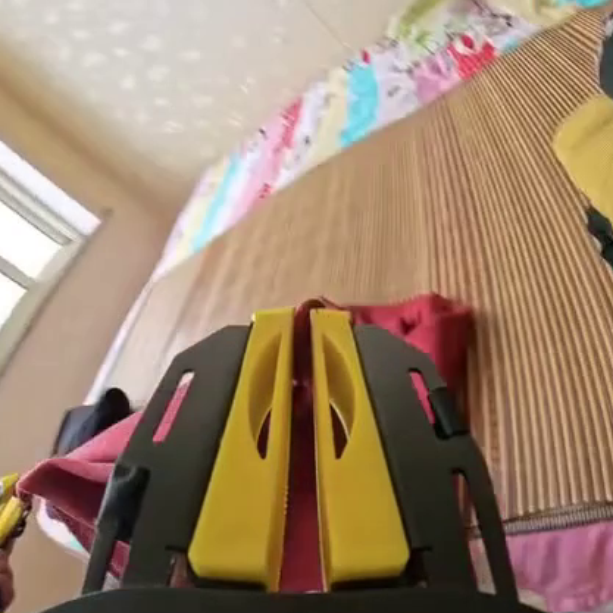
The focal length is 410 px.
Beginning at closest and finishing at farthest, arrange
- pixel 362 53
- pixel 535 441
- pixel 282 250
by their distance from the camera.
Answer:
pixel 535 441 → pixel 282 250 → pixel 362 53

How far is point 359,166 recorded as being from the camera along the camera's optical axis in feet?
2.99

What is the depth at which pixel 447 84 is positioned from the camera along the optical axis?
87.5 cm

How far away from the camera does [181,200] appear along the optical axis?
230.1cm

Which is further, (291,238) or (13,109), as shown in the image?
(13,109)

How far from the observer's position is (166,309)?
1.25 metres

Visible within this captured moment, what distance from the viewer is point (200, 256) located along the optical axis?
1.32 meters

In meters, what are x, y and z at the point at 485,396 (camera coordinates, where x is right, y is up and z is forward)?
(0.180, -0.088, 0.386)

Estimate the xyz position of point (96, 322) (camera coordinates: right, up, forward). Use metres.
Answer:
(-1.014, -0.072, 1.842)

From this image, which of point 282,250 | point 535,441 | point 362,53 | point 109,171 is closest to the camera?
point 535,441

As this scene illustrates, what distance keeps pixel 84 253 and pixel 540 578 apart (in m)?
2.19

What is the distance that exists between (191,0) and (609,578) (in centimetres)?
208.1

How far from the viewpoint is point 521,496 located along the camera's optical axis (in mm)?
299

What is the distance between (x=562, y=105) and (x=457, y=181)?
0.22 m

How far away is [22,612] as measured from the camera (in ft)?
3.68

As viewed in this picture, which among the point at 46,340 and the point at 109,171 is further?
the point at 109,171

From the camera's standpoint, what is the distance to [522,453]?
32.3 centimetres

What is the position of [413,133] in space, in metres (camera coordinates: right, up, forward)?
(0.234, 0.376, 0.841)

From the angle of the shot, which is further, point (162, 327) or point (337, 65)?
point (337, 65)

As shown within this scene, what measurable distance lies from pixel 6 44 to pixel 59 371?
1.79 meters

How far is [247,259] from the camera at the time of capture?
1.03m

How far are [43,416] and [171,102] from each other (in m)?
1.58

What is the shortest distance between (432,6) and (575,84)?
2.689 ft
